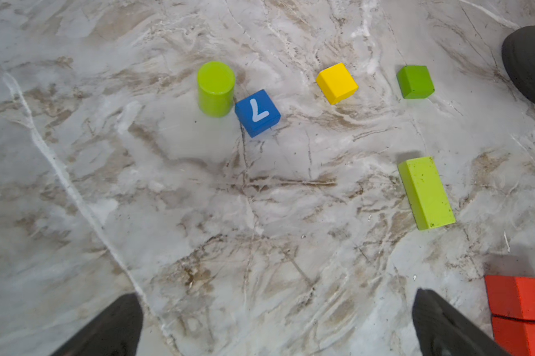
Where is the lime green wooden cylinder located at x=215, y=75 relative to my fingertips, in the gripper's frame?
left by 4.9 centimeters, then up by 4.1 centimeters, then forward by 16.1 centimeters
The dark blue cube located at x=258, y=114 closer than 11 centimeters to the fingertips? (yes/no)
no
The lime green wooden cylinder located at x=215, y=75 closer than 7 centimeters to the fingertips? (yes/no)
no
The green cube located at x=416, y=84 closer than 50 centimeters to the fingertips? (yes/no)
yes
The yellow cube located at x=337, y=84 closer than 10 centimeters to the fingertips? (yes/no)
no
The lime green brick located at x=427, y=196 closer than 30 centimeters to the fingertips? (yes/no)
yes
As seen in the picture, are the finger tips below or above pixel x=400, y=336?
above
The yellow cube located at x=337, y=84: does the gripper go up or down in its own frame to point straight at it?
up
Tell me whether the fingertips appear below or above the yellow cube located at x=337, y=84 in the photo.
below
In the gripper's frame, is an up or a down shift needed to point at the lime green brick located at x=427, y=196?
down
